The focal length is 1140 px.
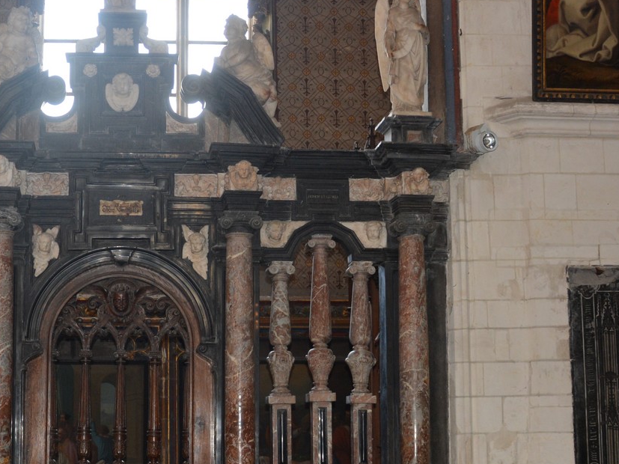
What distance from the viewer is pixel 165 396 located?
7224 mm

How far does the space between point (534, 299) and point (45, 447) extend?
3149mm

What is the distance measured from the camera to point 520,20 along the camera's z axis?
7614 millimetres

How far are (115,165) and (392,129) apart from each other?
67.7 inches

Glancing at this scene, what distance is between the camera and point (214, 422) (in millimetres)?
6882

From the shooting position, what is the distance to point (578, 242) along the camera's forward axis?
24.2 feet

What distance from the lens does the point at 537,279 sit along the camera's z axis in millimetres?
7278

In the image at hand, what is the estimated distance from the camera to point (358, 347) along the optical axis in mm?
7077

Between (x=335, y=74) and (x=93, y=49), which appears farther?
(x=335, y=74)

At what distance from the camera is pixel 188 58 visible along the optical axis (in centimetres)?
1124

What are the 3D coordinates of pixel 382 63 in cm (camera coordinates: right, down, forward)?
(46, -108, 745)

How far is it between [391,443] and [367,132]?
15.4ft

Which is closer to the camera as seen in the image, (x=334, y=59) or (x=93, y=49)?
(x=93, y=49)

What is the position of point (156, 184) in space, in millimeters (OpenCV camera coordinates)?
(-948, -294, 7029)

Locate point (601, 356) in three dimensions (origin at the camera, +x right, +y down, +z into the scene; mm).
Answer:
(1796, 773, 7209)

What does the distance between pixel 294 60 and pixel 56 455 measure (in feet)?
17.3

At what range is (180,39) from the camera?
11203 mm

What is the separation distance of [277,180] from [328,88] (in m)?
4.13

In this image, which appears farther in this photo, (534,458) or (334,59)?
(334,59)

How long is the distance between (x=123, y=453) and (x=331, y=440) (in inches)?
53.3

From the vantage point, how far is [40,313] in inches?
268
